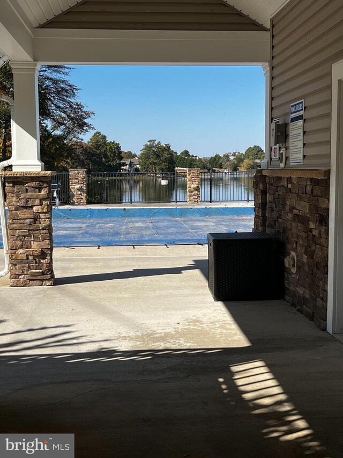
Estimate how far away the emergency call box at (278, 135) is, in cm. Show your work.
Edges: (276, 121), (276, 145)
True span ≈ 26.7 cm
Span in pixels = 145 - 121 = 24 px
Focal length ≈ 490 px
Depth = focal length * true span / span in pixels = 490 * 26.7 / 24 = 545.1 cm
